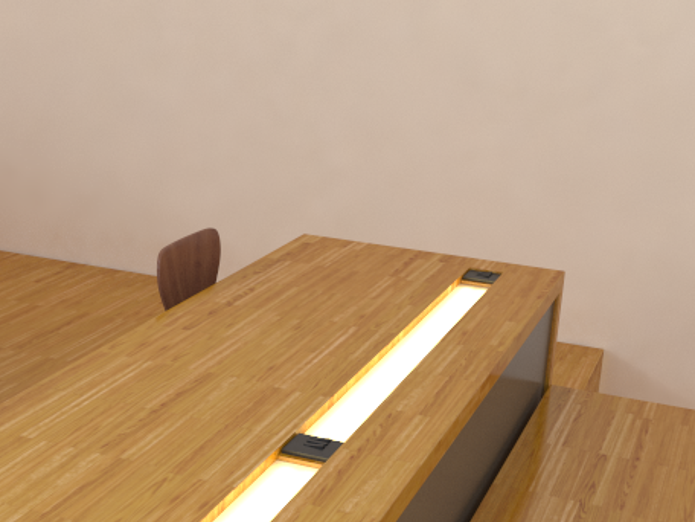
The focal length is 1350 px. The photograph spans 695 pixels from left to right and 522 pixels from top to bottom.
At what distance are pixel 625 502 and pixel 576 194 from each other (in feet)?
7.45

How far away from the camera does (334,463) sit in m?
2.31

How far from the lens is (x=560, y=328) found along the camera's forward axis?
532 cm

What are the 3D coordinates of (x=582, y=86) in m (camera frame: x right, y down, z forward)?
(0.85, -0.64, 5.11)

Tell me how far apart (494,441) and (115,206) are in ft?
9.91

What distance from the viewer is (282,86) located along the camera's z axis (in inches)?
215

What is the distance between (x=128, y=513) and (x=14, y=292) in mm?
3475

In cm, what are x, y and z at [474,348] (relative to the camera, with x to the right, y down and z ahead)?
(28, 19, 303)

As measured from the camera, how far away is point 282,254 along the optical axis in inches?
148

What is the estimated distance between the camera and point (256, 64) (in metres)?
5.46

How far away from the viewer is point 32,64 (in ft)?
18.9

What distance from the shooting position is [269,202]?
5.57 meters

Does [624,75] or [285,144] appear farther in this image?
[285,144]

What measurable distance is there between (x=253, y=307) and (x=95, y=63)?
2.78 m

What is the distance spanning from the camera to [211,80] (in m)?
5.54

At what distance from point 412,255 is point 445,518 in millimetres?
1268

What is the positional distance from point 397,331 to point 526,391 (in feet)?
1.87

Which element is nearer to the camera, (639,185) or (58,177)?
(639,185)

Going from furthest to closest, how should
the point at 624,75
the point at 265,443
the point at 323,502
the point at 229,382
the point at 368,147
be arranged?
the point at 368,147 > the point at 624,75 > the point at 229,382 > the point at 265,443 > the point at 323,502

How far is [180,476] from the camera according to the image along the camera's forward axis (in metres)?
2.18

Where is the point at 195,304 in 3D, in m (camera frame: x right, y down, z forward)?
(-0.36, 0.10, 3.19)

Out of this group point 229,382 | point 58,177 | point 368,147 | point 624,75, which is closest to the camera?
point 229,382

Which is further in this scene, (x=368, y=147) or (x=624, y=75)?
(x=368, y=147)
